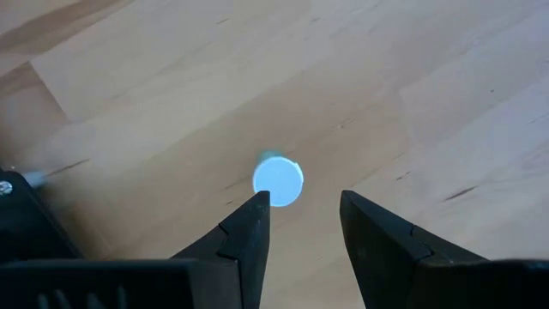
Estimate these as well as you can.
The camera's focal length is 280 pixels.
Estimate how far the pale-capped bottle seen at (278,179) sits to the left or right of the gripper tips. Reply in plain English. Approximately 0.9 centimeters left.
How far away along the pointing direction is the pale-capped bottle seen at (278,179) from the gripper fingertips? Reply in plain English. Around 3.8 centimeters forward.
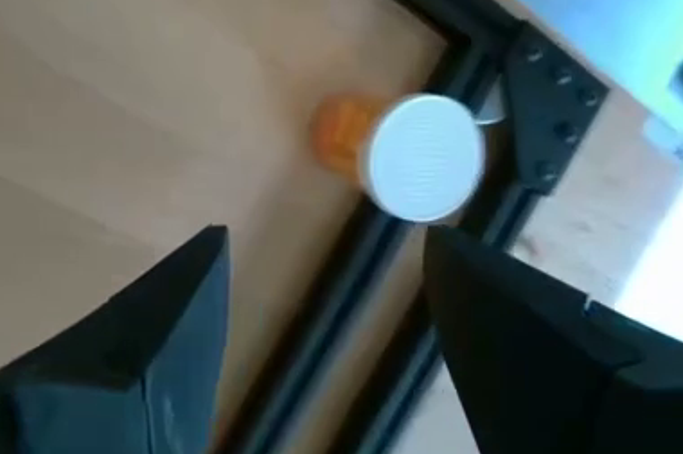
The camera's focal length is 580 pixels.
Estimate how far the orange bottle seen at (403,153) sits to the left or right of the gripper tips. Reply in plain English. Approximately 3.7 centimeters right.
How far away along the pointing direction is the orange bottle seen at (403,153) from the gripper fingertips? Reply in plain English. Around 9.3 centimeters forward.
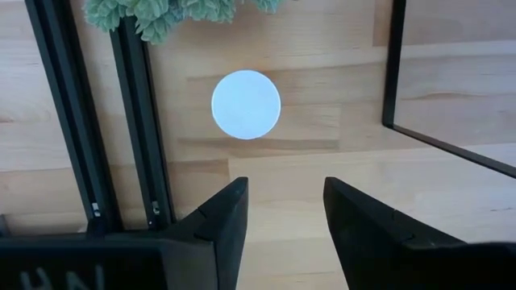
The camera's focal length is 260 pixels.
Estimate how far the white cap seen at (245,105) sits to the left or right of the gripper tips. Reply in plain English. Approximately 2.0 centimeters left.
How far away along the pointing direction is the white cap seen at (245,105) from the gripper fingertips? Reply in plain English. Around 7.0 centimeters forward.
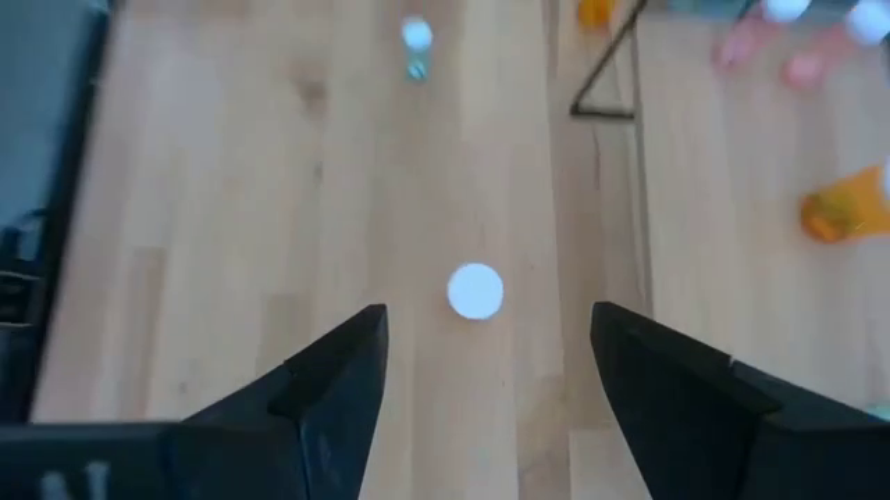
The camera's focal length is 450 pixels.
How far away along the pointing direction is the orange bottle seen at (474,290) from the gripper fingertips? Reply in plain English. Around 23.8 centimeters forward.
